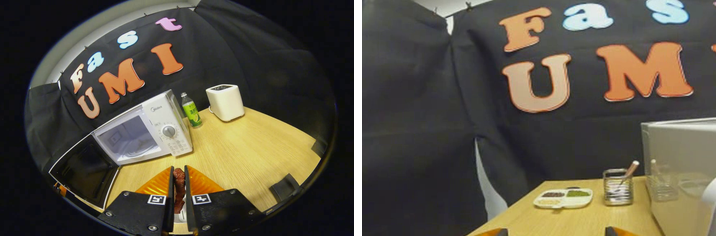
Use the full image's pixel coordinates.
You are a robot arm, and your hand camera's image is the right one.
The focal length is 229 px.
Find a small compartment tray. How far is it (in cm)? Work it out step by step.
Pixel: (563, 197)
Edges: (535, 198), (592, 198)
Apparent span = 592 − 535 = 57 px
Physical span ≈ 17.8 cm
Depth = focal length × physical span ÷ apparent span = 229 × 17.8 ÷ 57 = 71.5 cm
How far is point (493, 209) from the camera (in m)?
1.240
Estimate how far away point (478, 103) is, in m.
1.194
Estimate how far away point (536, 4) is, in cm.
109.0
